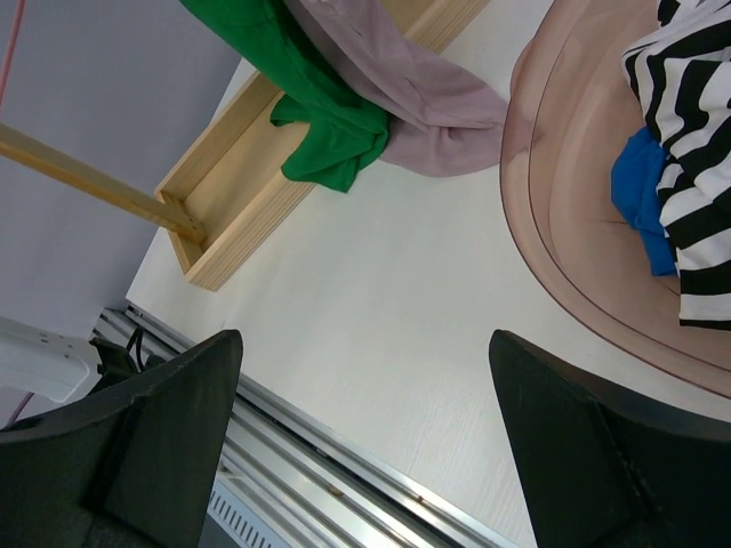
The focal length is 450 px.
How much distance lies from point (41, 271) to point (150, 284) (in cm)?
17.1

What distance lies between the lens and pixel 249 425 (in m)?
0.565

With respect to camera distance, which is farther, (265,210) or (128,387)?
(265,210)

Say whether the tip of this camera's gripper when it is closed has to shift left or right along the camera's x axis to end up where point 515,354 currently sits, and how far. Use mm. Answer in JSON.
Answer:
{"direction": "right", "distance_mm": 42}

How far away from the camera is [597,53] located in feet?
1.389

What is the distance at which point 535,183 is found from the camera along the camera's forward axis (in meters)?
0.368

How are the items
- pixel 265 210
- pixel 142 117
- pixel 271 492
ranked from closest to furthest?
1. pixel 271 492
2. pixel 265 210
3. pixel 142 117

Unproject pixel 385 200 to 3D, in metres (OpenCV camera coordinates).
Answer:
(0.019, -0.099, 0.562)

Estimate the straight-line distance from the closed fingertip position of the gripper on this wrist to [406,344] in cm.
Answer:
34.1

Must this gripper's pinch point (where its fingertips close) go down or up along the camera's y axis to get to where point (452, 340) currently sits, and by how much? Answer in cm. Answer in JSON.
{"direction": "down", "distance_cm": 4.4}

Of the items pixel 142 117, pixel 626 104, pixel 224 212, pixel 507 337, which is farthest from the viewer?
pixel 142 117

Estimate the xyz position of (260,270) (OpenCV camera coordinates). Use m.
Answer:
(-0.156, -0.013, 0.642)

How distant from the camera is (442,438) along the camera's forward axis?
43.1 cm

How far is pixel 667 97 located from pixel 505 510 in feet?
1.183

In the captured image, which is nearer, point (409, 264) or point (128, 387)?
point (128, 387)

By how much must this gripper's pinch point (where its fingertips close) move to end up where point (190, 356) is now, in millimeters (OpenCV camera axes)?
(-44, 0, -36)

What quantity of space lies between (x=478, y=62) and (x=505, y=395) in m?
0.531

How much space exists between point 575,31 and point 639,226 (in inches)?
7.12

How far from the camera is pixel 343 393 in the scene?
50.6cm

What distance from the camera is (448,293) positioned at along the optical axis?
476 millimetres

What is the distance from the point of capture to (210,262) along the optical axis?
25.05 inches

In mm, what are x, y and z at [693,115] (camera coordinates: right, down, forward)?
(237, -120, 324)

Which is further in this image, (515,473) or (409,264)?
(409,264)

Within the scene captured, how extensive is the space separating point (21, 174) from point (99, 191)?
0.222 metres

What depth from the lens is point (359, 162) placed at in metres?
0.595

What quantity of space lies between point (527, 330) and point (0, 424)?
864 millimetres

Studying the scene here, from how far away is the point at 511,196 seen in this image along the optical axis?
35.0 cm
